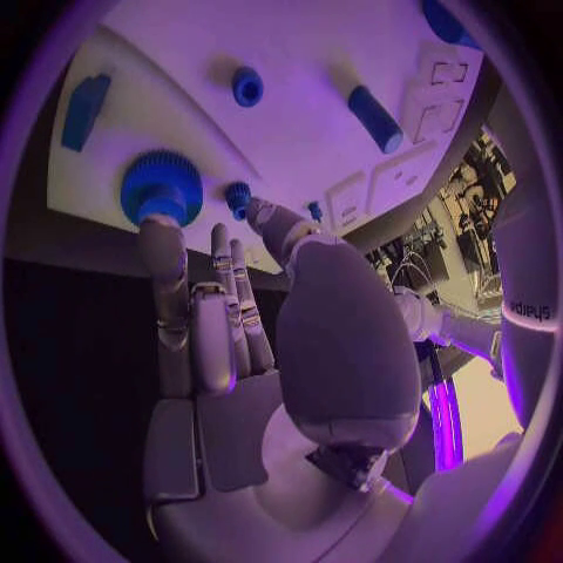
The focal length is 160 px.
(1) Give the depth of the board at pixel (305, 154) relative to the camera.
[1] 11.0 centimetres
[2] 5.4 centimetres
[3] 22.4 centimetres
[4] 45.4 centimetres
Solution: 1
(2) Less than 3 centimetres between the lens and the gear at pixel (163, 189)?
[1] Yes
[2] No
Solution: 2
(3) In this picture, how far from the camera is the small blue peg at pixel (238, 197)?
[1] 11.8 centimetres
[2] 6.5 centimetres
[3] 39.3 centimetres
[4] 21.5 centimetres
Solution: 1
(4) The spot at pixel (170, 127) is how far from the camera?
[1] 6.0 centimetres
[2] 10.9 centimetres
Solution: 1
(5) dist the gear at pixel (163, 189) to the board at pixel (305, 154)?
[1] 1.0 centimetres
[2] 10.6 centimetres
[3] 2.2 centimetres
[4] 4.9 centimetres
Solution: 2
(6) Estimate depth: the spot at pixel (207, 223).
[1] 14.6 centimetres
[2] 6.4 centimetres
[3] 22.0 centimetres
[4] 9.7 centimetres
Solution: 1
